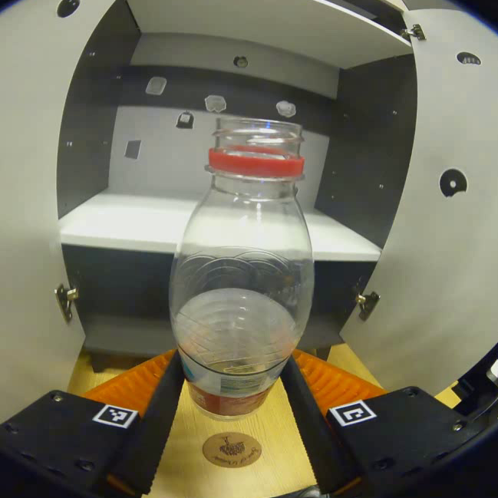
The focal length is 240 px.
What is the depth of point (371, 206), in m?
0.386
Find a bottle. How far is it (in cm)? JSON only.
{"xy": [242, 285], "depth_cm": 8.1}
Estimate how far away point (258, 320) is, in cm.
8.4
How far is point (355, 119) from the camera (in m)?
0.417
